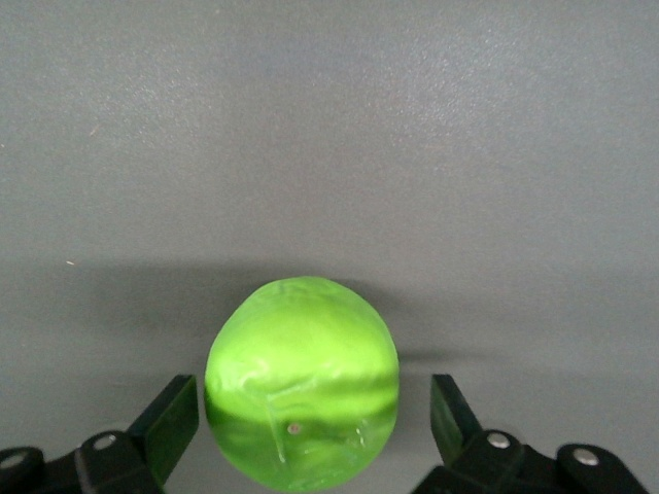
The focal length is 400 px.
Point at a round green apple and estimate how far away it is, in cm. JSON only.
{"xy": [301, 385], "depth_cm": 12.6}
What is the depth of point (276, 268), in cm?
18.8
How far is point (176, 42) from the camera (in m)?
0.174
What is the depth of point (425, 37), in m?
0.174
